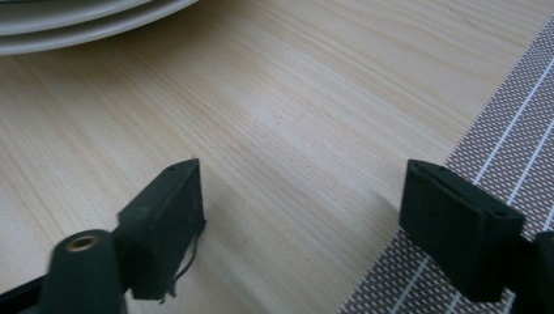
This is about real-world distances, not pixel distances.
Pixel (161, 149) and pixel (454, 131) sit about 126 millimeters from each other.
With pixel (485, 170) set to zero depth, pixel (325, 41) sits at 39 millimeters.
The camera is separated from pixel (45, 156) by 118 millimeters.
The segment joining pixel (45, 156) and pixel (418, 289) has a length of 152 millimeters.
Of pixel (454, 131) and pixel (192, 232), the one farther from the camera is pixel (454, 131).
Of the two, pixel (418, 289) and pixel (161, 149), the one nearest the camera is pixel (418, 289).
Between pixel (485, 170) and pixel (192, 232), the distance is 114 millimeters.
